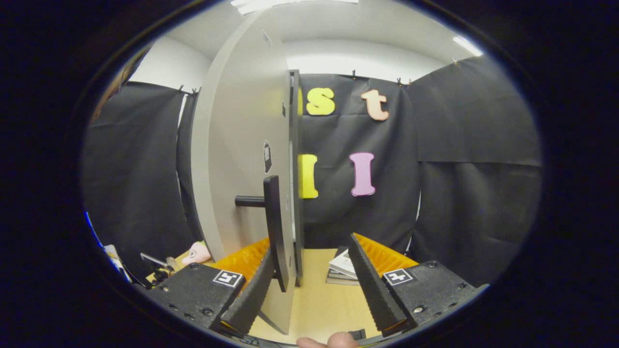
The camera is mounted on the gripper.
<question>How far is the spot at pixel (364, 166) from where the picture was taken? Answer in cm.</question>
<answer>Around 90.0 cm</answer>
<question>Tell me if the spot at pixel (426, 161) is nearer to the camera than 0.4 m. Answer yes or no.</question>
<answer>No</answer>
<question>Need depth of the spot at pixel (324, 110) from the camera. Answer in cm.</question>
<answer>Around 90.3 cm</answer>
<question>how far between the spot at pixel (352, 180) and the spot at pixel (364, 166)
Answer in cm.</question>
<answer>Around 12.7 cm</answer>
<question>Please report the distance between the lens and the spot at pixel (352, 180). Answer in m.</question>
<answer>Around 0.919 m</answer>
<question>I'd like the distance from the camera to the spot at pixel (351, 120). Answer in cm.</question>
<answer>Around 89.0 cm</answer>
